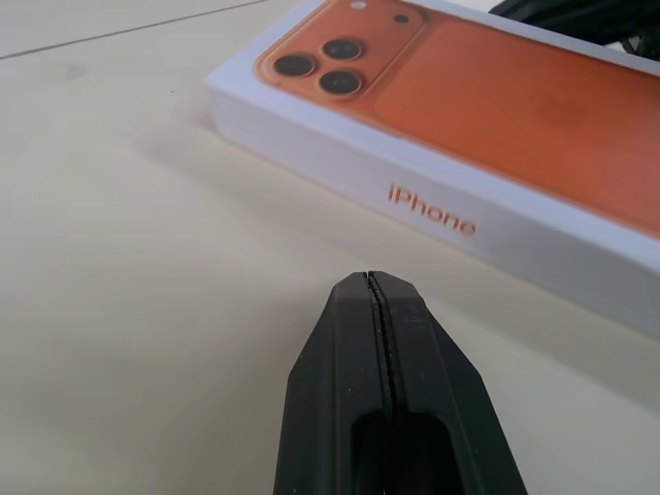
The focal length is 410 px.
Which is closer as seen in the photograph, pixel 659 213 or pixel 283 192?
pixel 659 213

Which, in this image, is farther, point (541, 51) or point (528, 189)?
point (541, 51)

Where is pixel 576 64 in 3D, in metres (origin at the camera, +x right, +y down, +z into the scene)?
(0.086, -0.065, 0.139)

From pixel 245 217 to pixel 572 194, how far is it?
91 millimetres

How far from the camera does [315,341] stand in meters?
0.070

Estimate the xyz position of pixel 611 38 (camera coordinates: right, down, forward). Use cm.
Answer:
(11.3, -8.6, 16.2)

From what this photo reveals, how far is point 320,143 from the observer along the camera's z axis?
0.401 ft

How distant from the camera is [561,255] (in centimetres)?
10.6

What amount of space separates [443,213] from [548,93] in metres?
0.057

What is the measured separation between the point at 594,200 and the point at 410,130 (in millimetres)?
52

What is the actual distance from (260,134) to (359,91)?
35 millimetres

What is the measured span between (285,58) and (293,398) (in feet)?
0.379

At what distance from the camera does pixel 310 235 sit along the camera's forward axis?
0.122 metres

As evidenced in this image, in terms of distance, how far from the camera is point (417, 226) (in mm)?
126

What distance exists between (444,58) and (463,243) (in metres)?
0.066

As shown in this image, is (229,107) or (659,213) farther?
(229,107)

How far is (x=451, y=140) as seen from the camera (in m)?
0.115

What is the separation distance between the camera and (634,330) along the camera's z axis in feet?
0.366

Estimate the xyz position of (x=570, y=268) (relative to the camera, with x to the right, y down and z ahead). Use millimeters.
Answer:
(64, 5, 108)

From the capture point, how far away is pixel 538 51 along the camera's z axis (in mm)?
143

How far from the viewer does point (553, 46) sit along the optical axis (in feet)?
0.474
